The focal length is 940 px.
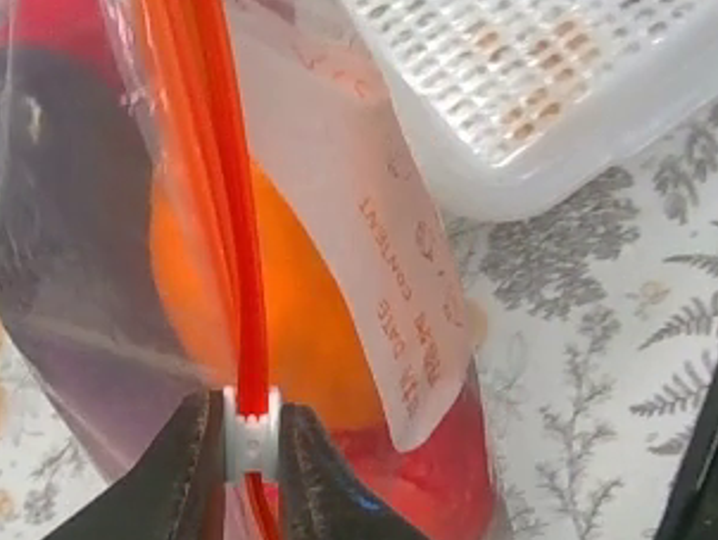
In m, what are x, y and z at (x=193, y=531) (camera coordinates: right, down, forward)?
(-0.017, 0.026, 0.092)

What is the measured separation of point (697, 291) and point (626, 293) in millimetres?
32

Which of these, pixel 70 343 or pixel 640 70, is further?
pixel 640 70

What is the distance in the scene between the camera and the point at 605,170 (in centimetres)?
46.3

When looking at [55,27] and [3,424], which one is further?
[3,424]

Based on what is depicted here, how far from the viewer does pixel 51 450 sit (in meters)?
0.462

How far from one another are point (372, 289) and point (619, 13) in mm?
339

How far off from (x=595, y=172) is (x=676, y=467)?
0.142m

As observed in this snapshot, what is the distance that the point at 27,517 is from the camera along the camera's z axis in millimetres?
457

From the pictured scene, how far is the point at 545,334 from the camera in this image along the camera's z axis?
0.451m

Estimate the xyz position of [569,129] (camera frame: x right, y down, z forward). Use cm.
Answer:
(10.0, -6.7, 46.6)

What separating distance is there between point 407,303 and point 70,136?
0.078 metres

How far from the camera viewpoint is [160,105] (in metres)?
0.140

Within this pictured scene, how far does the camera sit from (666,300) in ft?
1.472

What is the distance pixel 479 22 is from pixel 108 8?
36.2 centimetres

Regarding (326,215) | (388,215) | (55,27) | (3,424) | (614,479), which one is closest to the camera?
(55,27)

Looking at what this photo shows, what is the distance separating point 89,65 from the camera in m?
0.152

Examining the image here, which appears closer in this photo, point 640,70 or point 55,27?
point 55,27

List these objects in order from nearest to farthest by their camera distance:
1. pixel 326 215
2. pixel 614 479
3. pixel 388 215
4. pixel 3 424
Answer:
pixel 326 215 < pixel 388 215 < pixel 614 479 < pixel 3 424

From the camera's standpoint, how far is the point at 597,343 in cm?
44.8

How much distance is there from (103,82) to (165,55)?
0.81 inches

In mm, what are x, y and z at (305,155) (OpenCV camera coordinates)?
(-10, -21, 173)

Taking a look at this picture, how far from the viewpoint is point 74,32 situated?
150 mm
